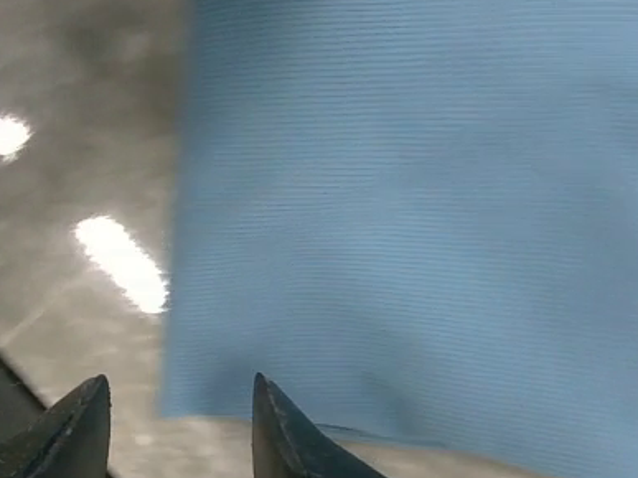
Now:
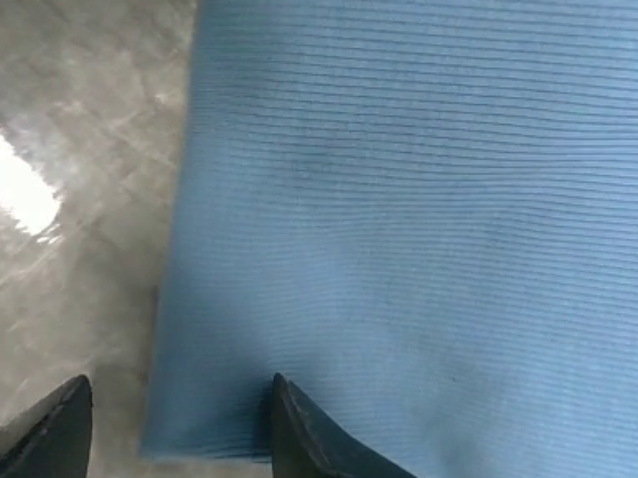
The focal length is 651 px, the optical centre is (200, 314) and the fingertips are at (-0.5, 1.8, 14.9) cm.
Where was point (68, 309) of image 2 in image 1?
[108, 308]
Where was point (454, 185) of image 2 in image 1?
[362, 195]
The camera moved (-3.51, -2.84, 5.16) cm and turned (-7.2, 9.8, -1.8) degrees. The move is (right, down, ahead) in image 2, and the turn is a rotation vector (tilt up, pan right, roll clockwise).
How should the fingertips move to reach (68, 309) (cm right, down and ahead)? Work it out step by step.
In image 1: (108, 308)
Lens distortion: small
Corrected for the turn = (108, 308) rotated by (7.2, -9.8, 1.8) degrees = (-10, 219)
Disparity in y = 219 - 309 = -90 px
Pixels from centre = 219 - 314 = -95 px
Depth = (focal length * move down - pixels from centre * move ahead) / disparity = (651 * (-2.84) - (-95) * 5.16) / (-90) = (-1848.84 - (-490.2)) / (-90) = -1358.64 / (-90) = 15.1 cm
Right of the camera = (x - centre x) * depth / focal length = (68 - 200) * 15.1 / 651 = -3.1 cm
Down from the camera = (y - centre y) * depth / focal length = (309 - 314) * 15.1 / 651 = -0.1 cm
From the fingertips = (right, down, depth) - fingertips = (-3.1, -0.1, 15.1) - (-0.5, 1.8, 14.9) = (-2.6, -1.9, 0.2) cm
Would the fingertips close on that exact spot? no
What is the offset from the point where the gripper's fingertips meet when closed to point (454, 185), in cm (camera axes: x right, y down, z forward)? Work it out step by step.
In image 1: (362, 195)
Lens distortion: small
Corrected for the turn = (362, 195) rotated by (7.2, -9.8, 1.8) degrees = (255, 116)
Disparity in x = 255 - 454 = -199 px
Pixels from centre = 255 - 200 = 55 px
Depth = (focal length * move right - pixels from centre * move ahead) / disparity = (651 * (-3.51) - 55 * 5.16) / (-199) = (-2285.01 - 283.8) / (-199) = -2568.81 / (-199) = 12.9 cm
Right of the camera = (x - centre x) * depth / focal length = (454 - 200) * 12.9 / 651 = 5.0 cm
Down from the camera = (y - centre y) * depth / focal length = (185 - 314) * 12.9 / 651 = -2.6 cm
From the fingertips = (right, down, depth) - fingertips = (5.0, -2.6, 12.9) - (-0.5, 1.8, 14.9) = (5.5, -4.4, -2.0) cm
Would the fingertips close on that exact spot? no
